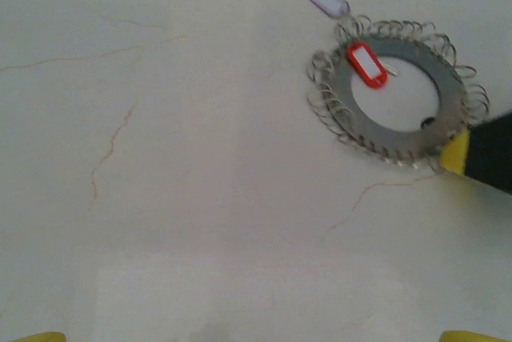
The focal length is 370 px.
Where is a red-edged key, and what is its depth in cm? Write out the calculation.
Pixel: (362, 57)
Endpoints: (352, 44), (382, 86)
Apparent size = √((382 − 352)² + (86 − 44)²) = 52 px
Real size ≈ 5.1 cm
Distance = focal length × real size ÷ apparent size = 370 × 5.1 ÷ 52 = 36.3 cm
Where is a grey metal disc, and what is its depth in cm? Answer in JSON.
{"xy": [405, 145], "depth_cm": 31.9}
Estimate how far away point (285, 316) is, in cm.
26.3
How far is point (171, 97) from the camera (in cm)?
31.4
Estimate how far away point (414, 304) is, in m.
0.275
